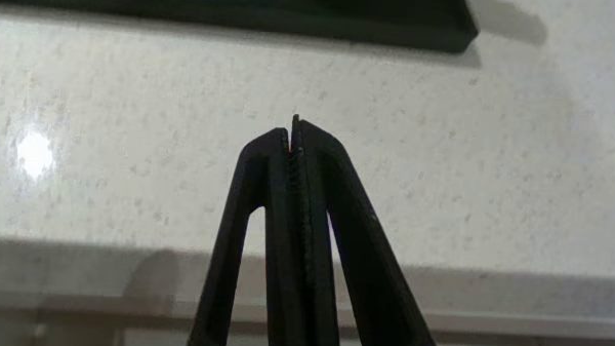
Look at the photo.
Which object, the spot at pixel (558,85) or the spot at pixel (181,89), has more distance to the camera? The spot at pixel (558,85)
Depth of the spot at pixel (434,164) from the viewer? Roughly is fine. Approximately 35 cm
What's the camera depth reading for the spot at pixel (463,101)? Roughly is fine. Approximately 39 cm
